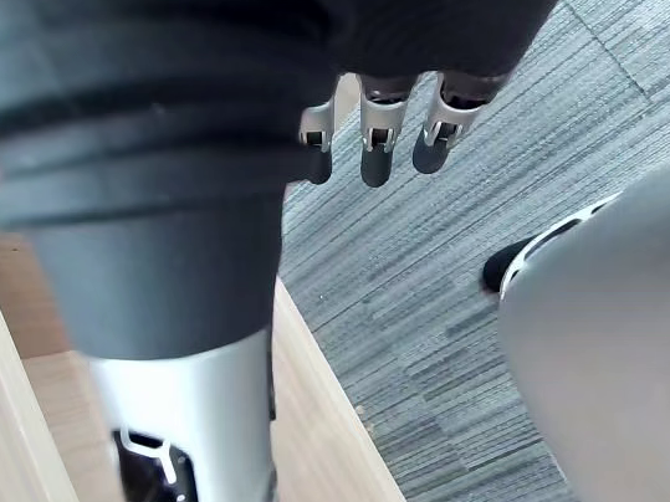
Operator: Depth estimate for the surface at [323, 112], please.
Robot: 0.141 meters
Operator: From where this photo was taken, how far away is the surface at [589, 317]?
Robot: 0.148 meters
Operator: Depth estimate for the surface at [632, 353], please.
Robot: 0.133 meters
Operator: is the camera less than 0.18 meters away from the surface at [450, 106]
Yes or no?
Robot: yes
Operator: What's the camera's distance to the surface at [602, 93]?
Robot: 0.521 meters
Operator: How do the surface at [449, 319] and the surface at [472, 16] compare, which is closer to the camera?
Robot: the surface at [472, 16]
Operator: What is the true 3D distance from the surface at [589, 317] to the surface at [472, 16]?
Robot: 0.126 meters
